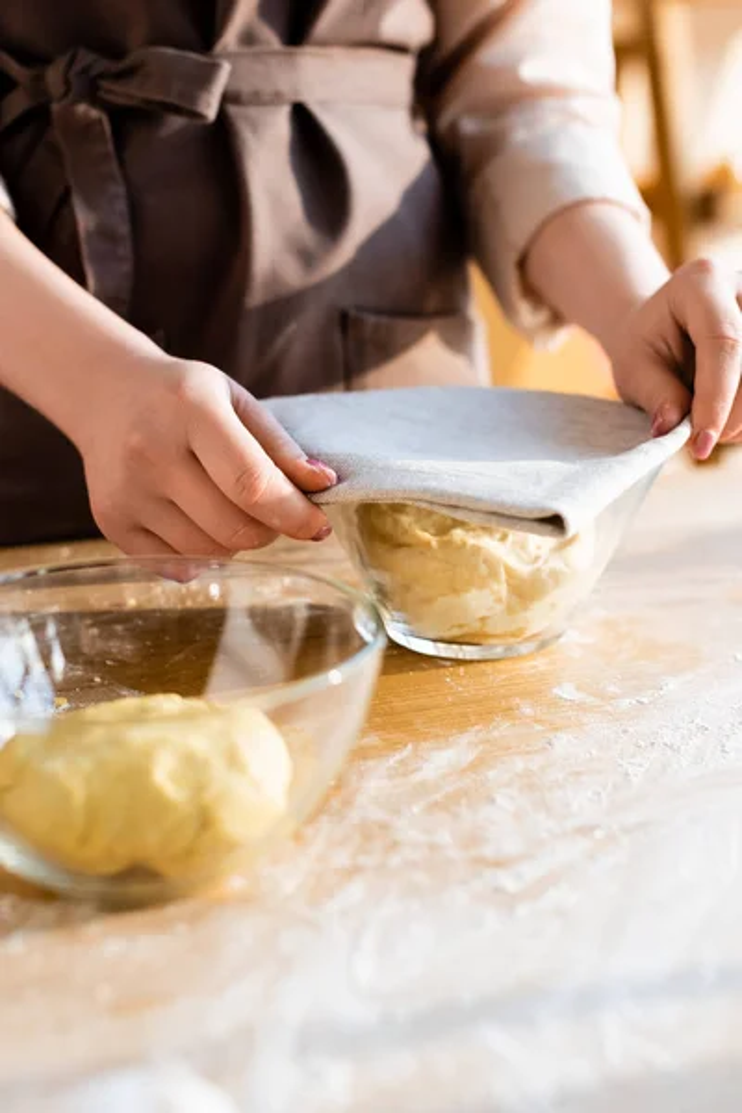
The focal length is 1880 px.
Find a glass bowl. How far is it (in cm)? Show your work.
Pixel: (475, 577)
Endpoints: (360, 574), (601, 574)
Size in the image = 601 - 360 = 241 px
True size ≈ 13.3 cm
Distance from the camera = focal length · true size / size in the image = 1880 · 13.3 / 241 = 103.8 cm
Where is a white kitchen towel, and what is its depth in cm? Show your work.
Pixel: (479, 451)
Endpoints: (294, 436), (665, 462)
Size in the image = √((665 - 294)² + (462 - 436)²) = 372 px
True size ≈ 20.5 cm
Distance from the camera = focal length · true size / size in the image = 1880 · 20.5 / 372 = 103.6 cm
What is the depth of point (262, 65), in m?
1.29
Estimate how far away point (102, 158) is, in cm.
128.1
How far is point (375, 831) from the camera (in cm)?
86.0
